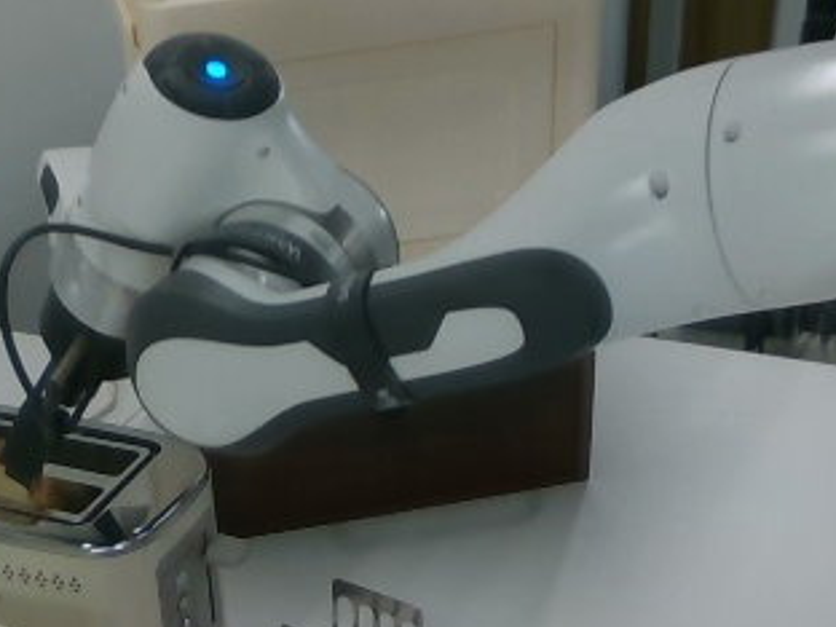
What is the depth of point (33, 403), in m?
0.993
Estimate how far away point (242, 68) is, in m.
0.837
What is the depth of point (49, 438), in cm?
100.1
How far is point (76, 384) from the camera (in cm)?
100.6
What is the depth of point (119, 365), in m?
0.990
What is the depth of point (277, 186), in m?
0.844
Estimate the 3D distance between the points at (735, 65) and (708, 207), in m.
0.067
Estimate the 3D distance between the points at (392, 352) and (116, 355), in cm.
26.7
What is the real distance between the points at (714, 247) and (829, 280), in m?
0.048
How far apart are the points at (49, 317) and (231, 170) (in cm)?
19.3
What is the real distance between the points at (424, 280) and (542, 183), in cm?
6.6
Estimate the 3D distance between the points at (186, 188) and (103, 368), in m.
0.175
